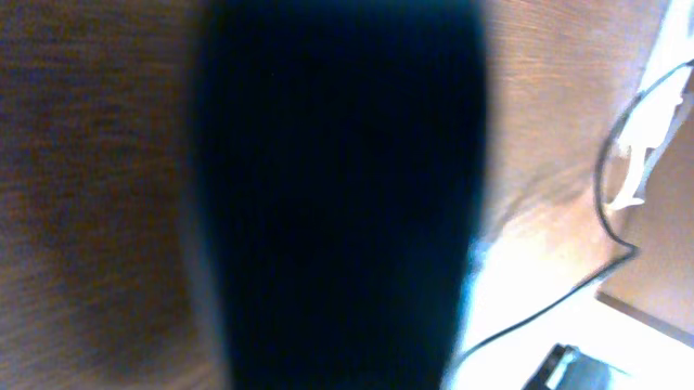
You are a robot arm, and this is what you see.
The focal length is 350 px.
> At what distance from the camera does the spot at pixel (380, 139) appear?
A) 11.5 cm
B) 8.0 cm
A
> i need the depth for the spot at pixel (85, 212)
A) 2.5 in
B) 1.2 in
A
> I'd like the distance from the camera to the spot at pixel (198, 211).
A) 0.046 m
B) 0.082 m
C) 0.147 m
B
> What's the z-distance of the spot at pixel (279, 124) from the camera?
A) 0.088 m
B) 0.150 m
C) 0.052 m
A
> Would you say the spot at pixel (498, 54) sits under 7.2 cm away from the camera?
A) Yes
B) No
B
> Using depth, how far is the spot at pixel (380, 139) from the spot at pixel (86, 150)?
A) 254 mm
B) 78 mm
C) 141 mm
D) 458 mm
B
